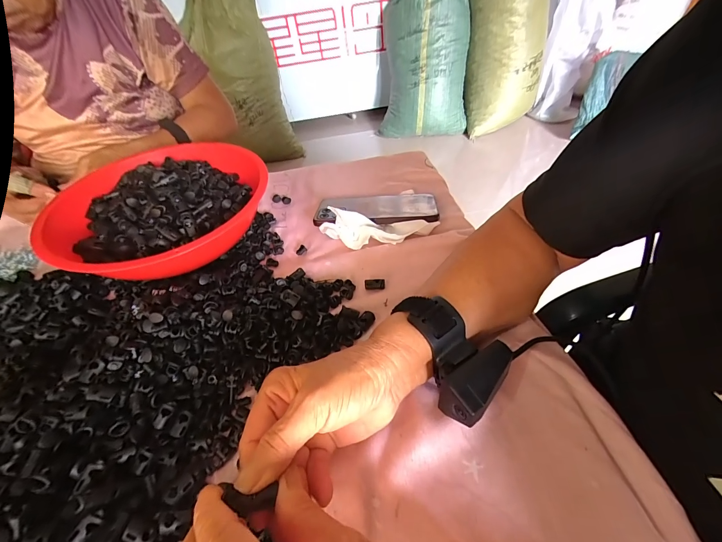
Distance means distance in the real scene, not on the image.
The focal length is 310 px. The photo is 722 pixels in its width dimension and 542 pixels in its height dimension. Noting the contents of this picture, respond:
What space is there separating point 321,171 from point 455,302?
0.370 m

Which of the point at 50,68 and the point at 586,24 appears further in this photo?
the point at 586,24

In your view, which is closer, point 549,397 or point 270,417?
point 270,417

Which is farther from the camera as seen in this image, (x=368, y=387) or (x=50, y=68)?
(x=50, y=68)

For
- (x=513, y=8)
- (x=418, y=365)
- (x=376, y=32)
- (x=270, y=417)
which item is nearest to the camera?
(x=270, y=417)

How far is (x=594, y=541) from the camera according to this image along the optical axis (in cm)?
20.0

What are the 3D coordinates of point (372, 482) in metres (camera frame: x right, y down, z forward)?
(0.008, 0.155, 0.228)

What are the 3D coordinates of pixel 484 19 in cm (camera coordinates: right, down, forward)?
(53.1, -107.8, 133.8)

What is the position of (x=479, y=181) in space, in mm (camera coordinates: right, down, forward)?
(619, -466, 1623)

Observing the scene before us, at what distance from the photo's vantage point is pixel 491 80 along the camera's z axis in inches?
57.17

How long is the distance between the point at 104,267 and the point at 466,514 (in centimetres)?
36.0

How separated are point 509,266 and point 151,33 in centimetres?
68.9

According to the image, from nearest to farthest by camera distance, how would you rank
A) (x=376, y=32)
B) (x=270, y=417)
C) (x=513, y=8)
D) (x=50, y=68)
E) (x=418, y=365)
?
1. (x=270, y=417)
2. (x=418, y=365)
3. (x=50, y=68)
4. (x=513, y=8)
5. (x=376, y=32)

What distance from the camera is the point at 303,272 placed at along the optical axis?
13.96 inches

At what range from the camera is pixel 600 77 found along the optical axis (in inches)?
51.55

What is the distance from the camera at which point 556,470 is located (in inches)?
8.81

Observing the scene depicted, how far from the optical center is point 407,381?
0.234 m

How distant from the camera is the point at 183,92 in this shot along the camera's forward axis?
1.975ft

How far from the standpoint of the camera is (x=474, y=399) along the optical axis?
217 millimetres

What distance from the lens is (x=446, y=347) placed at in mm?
243

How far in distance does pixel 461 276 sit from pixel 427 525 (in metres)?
0.184

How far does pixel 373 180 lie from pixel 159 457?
414 mm

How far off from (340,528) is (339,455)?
0.086 metres
